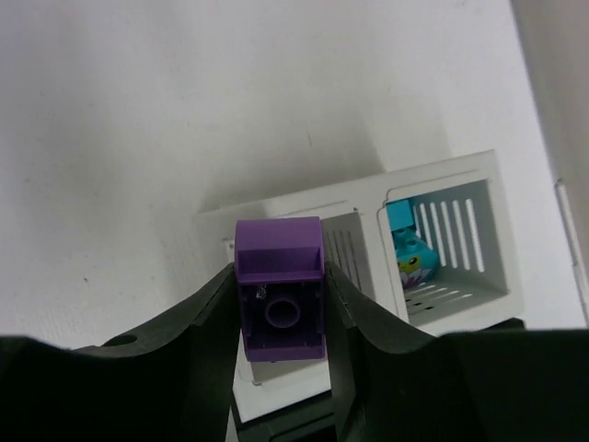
- Answer this for the image: the surface at (352, 327) closer to the camera than the surface at (496, 198)? (yes/no)
- yes
- In terms of depth, which comes first from the camera: the surface at (481, 264) or the surface at (542, 176)?
- the surface at (481, 264)
- camera distance: the surface at (156, 24) less than the surface at (349, 261)? (yes/no)
- no
- Tell me the distance between the camera and the surface at (13, 215).
- 10.4 in
- The surface at (496, 198) from the surface at (481, 264), distance?
- 1.8 in
- Could you work out the distance between the surface at (156, 24) and the surface at (13, 215)?
- 7.3 in
- What distance separates the surface at (352, 327) from the surface at (349, 261)?
- 5.7 in
